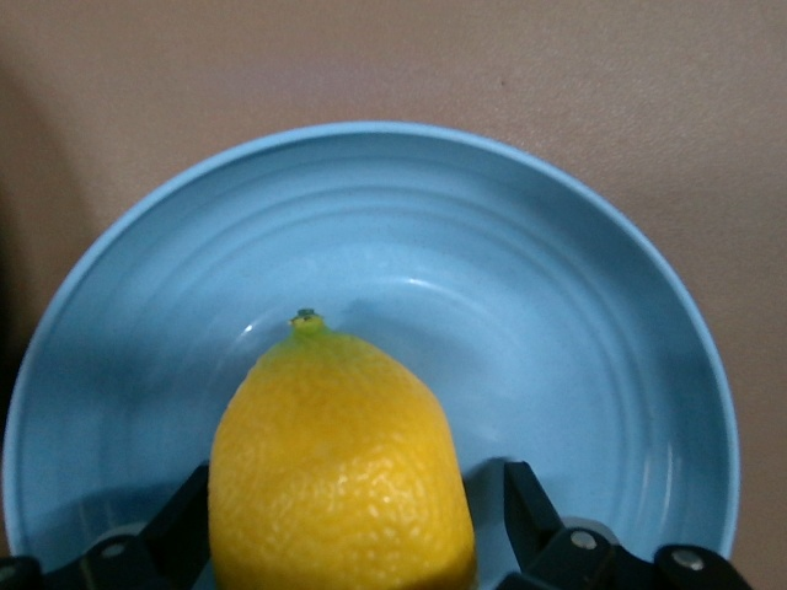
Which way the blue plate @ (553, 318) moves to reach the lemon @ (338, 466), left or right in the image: left.
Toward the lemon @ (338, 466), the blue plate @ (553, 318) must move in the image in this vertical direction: down.
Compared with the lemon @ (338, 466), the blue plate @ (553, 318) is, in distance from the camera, farther.
